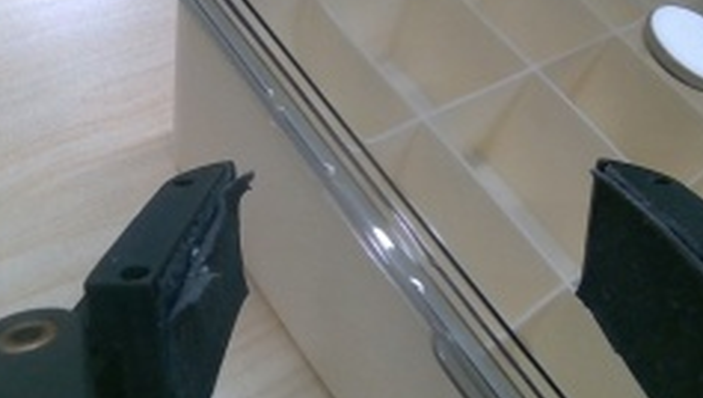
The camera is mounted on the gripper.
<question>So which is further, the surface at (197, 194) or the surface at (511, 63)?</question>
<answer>surface at (511, 63)</answer>
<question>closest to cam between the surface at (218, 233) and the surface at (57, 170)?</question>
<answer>surface at (218, 233)</answer>
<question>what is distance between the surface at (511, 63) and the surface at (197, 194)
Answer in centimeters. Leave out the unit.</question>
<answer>17</answer>
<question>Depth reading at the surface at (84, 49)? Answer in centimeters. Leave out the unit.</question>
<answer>24</answer>
